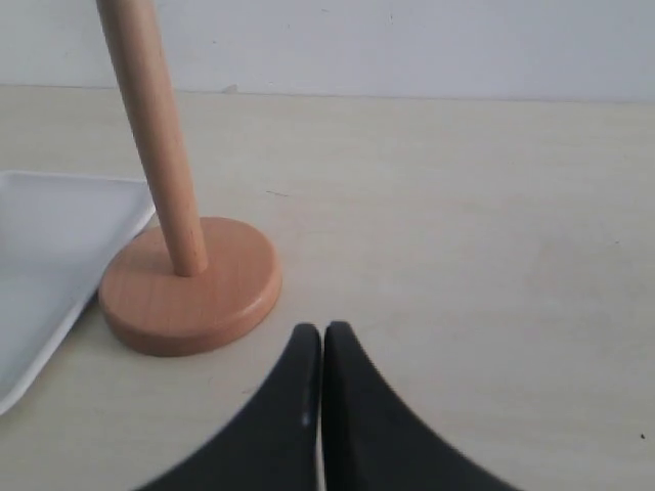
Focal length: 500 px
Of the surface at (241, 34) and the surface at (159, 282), the surface at (159, 282) is lower.
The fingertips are 0.161 m off the work surface.
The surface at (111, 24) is 0.195 m above the work surface.
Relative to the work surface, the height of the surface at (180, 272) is 0.025 m.
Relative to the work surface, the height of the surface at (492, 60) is 0.050 m.
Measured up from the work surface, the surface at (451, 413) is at 0.000 m.
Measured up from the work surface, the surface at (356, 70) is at 0.035 m.
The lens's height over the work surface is 0.258 m.
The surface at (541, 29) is 0.086 m above the work surface.
